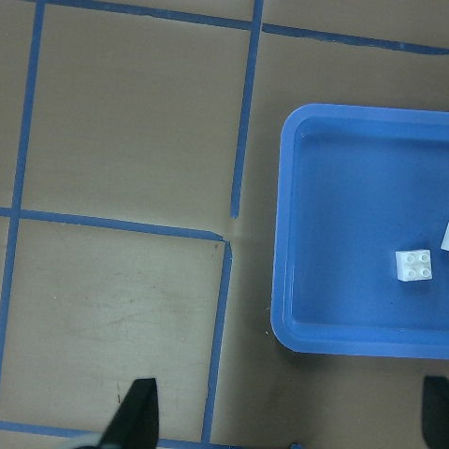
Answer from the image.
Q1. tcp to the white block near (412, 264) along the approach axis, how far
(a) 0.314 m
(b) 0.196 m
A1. (a) 0.314 m

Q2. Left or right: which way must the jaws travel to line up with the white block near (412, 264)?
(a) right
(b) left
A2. (a) right

